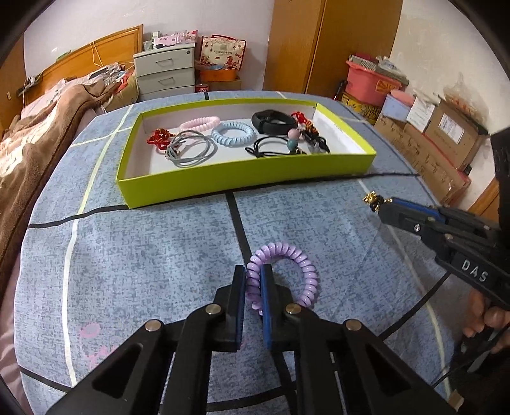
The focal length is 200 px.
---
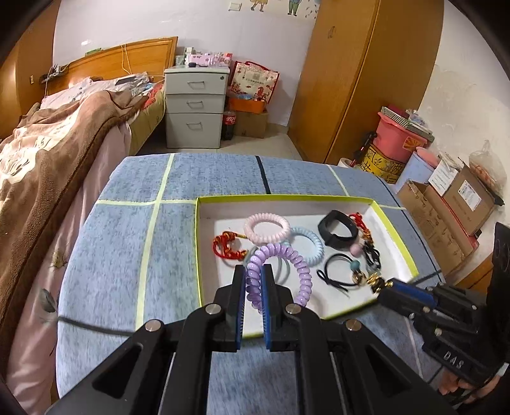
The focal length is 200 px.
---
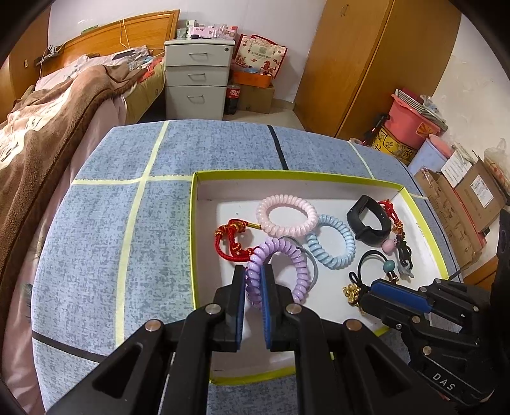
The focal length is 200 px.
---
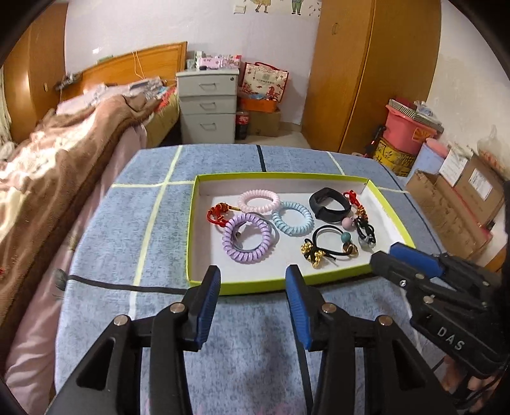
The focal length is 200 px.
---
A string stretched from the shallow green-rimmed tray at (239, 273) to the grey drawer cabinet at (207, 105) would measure 124.2 cm.
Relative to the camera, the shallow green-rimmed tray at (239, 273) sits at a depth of 19.3 cm.
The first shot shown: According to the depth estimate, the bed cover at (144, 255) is 13.0 cm from the camera.
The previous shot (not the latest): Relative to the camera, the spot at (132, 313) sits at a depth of 10.8 cm.
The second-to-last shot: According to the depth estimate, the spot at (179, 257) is 14.2 cm from the camera.
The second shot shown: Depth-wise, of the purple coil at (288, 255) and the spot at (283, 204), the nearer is the purple coil at (288, 255).
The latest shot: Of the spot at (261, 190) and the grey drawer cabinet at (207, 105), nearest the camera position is the spot at (261, 190).
